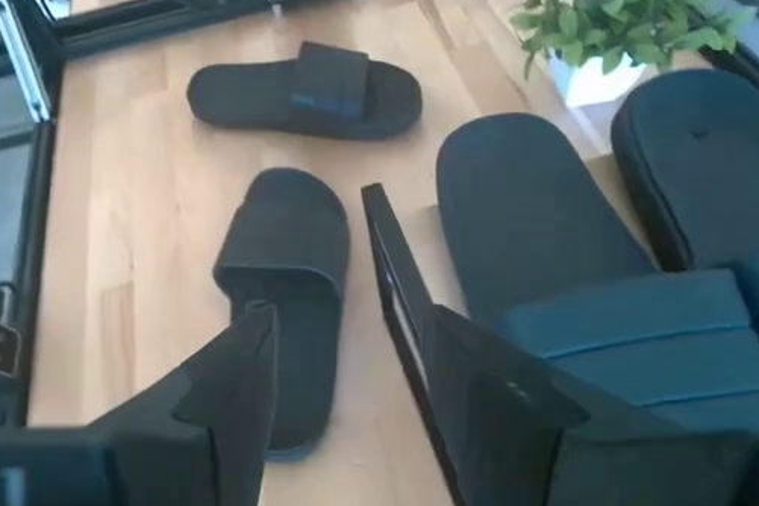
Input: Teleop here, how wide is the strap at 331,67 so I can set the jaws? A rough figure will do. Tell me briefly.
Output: Close to 8 cm.
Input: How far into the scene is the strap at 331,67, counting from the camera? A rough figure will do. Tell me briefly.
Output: The strap at 331,67 sits about 52 cm away.
